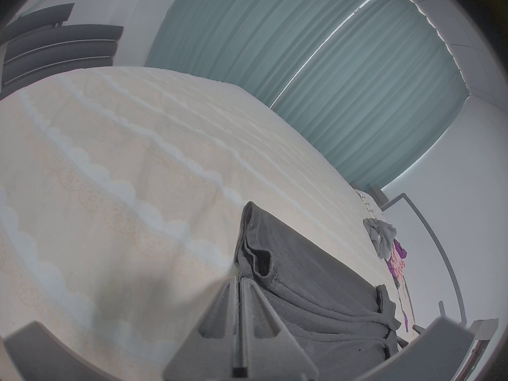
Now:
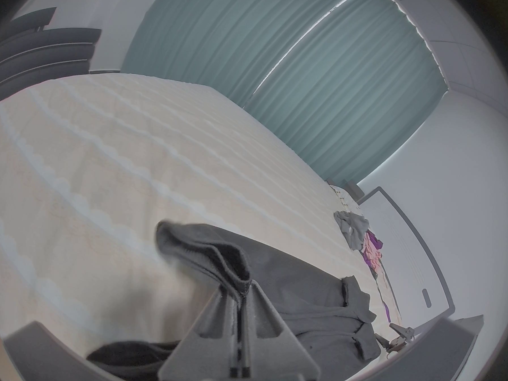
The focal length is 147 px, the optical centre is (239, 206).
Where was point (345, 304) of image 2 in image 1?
[379, 311]
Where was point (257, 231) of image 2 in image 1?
[315, 240]
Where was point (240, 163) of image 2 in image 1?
[288, 168]
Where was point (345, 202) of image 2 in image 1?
[370, 208]
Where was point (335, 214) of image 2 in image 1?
[365, 221]
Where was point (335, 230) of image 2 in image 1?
[366, 238]
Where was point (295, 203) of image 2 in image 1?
[335, 210]
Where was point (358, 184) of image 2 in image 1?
[382, 190]
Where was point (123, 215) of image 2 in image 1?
[206, 228]
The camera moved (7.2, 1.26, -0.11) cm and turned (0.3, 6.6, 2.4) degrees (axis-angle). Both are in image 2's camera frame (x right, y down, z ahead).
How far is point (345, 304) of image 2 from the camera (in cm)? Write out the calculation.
In image 1: (379, 311)
Lens distortion: too large to triangulate
Estimated depth ≈ 23.6 cm
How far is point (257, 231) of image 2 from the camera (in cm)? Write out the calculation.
In image 1: (315, 240)
Lens distortion: too large to triangulate
Estimated depth ≈ 23.4 cm
